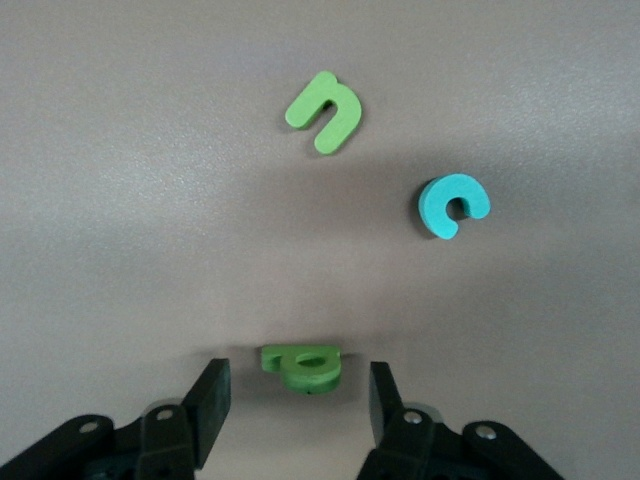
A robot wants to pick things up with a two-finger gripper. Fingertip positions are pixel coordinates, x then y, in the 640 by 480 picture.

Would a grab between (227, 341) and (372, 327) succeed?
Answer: No

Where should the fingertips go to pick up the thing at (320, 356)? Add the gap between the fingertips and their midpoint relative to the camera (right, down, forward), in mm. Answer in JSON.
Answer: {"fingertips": [[300, 326], [301, 398]], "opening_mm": 32, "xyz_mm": [-9, 49, 159]}

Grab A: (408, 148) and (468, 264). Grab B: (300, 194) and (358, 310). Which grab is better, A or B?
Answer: A

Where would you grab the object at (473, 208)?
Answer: [[436, 262], [457, 144]]

